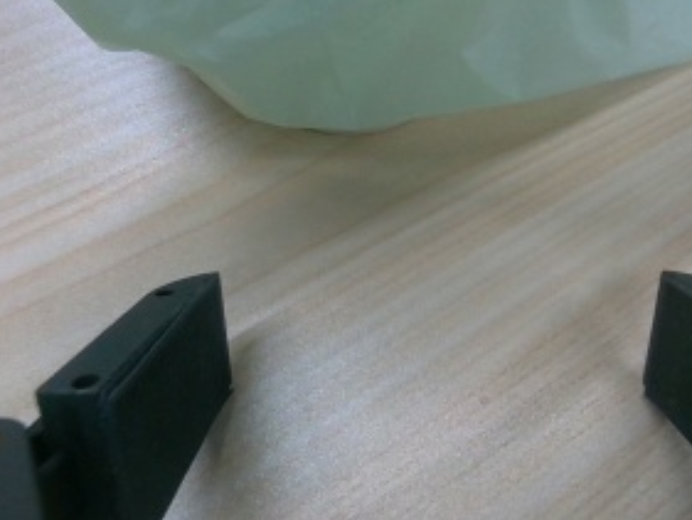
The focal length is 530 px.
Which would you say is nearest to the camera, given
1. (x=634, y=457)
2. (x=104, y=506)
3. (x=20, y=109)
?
(x=104, y=506)

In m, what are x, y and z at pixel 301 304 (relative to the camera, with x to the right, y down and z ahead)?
(-0.009, 0.009, 0.111)

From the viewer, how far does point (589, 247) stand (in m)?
0.113

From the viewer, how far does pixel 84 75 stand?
0.149 m

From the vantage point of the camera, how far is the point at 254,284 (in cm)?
11.4

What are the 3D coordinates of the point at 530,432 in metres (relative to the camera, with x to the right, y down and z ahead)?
(0.034, 0.032, 0.095)

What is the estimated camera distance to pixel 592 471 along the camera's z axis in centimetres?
9.1

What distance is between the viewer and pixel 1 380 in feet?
0.353

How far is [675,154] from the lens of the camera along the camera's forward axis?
4.89 inches

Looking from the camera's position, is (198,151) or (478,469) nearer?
(478,469)

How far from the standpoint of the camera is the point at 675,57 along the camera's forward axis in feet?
0.447

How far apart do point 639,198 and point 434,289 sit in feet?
0.179

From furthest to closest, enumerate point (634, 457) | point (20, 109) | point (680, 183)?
point (20, 109) → point (680, 183) → point (634, 457)

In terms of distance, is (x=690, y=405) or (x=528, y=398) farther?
(x=528, y=398)

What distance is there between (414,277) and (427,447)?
0.035 m

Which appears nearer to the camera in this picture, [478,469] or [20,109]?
[478,469]

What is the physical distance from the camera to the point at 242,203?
125mm

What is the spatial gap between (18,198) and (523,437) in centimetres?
12.2

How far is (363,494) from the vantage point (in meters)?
0.092

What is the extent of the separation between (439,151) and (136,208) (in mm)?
72

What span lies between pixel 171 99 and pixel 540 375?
0.371 feet

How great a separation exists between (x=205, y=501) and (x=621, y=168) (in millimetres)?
115

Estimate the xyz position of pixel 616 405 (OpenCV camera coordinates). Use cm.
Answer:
(5.1, 2.8, 9.6)
